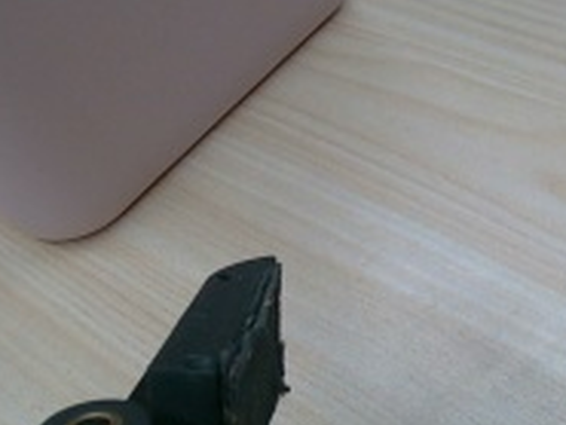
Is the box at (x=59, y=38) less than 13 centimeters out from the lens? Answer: No
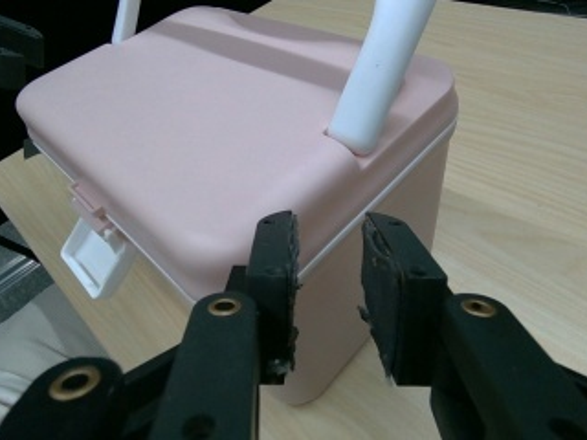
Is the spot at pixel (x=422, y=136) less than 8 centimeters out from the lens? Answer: No
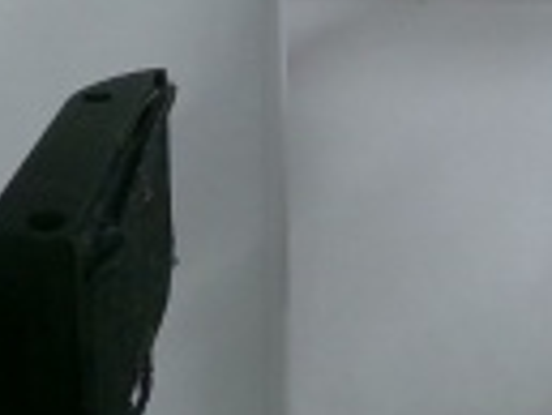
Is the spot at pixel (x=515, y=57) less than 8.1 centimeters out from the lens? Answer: No
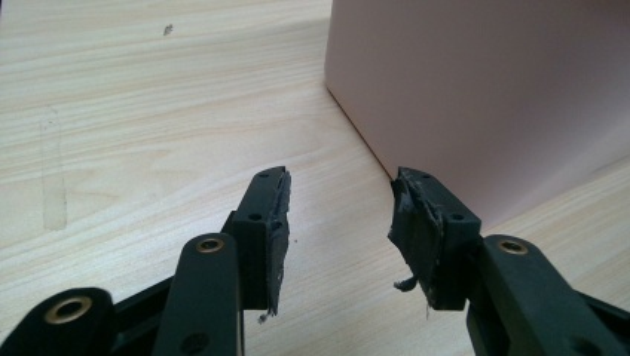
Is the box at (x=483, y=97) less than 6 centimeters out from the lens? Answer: No
